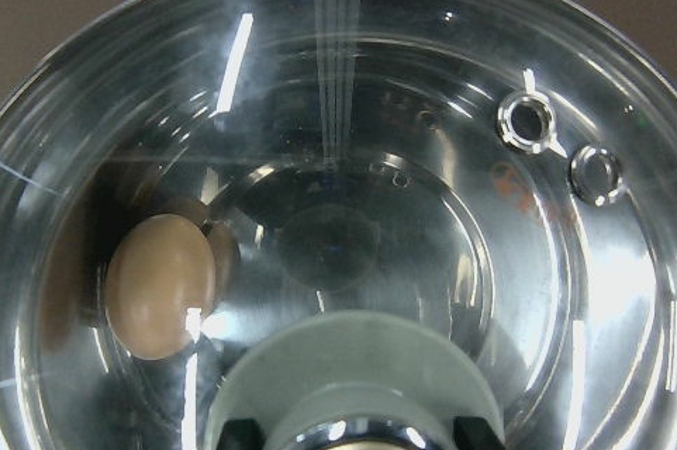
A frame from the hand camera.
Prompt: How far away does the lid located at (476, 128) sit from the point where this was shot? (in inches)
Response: The z-distance from the camera to the lid located at (476, 128) is 9.2 inches.

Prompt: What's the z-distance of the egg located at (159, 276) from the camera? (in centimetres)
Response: From the lens, the egg located at (159, 276) is about 24.5 centimetres away.

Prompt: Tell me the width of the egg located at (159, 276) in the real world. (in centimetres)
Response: To grasp the egg located at (159, 276), the gripper must open about 4.9 centimetres.

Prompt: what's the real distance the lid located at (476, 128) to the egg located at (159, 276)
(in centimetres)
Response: The egg located at (159, 276) lies at a distance from the lid located at (476, 128) of about 12.8 centimetres.

